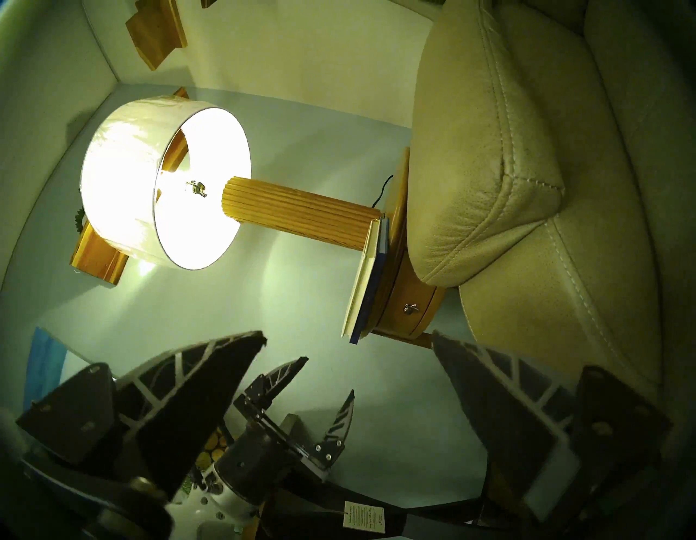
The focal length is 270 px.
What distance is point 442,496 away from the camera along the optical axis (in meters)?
0.784

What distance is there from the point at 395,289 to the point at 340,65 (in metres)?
1.116

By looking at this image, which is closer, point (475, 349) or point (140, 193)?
point (475, 349)

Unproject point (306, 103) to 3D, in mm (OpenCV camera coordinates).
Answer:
(-200, -861, 1341)

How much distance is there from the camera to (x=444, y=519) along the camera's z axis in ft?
1.983

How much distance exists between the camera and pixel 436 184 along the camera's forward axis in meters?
0.203

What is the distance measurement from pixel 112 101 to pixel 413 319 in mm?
2089

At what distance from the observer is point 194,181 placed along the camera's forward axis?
708mm

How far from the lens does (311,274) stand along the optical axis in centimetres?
103.2

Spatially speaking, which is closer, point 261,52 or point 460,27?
point 460,27

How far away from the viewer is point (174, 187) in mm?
720

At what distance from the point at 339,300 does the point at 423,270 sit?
0.762 meters

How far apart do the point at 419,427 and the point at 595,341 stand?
925 mm

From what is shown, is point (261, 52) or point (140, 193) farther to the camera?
point (261, 52)

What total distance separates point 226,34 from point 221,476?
1.562 m

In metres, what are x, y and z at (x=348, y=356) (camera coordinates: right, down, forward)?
(0.015, 0.329, 0.937)

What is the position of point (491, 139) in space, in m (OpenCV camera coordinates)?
(0.085, -0.073, 0.143)

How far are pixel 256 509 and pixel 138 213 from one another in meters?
0.589

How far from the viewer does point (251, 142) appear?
1234mm

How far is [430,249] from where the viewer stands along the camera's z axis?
0.227 m

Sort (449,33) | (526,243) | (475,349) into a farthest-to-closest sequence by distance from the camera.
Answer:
(449,33)
(526,243)
(475,349)

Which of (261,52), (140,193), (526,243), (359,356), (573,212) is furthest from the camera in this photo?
(261,52)

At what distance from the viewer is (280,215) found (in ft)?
2.197
